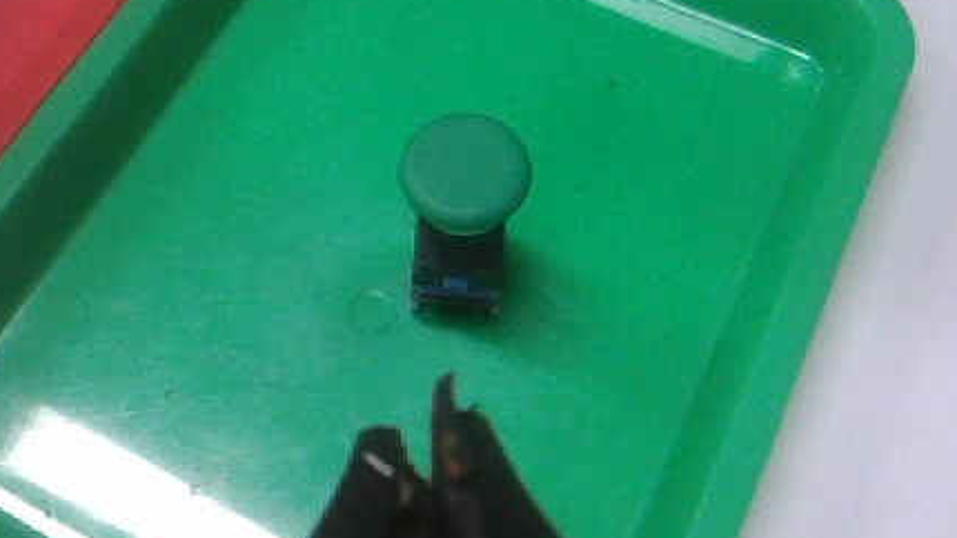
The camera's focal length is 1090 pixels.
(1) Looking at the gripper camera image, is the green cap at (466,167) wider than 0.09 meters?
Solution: nope
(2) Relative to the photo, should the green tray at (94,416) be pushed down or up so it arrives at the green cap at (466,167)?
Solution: up
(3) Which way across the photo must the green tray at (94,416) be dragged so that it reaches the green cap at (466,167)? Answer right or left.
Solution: right
